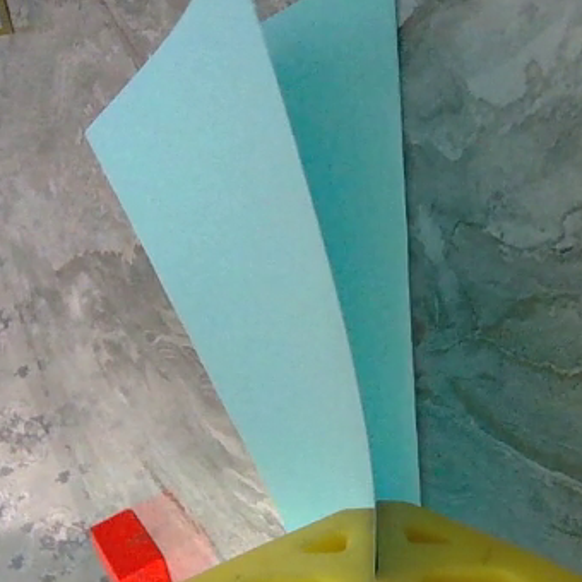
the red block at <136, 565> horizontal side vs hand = Left.
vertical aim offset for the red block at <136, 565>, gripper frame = Down by 262 mm.
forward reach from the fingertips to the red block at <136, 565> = 233 mm.
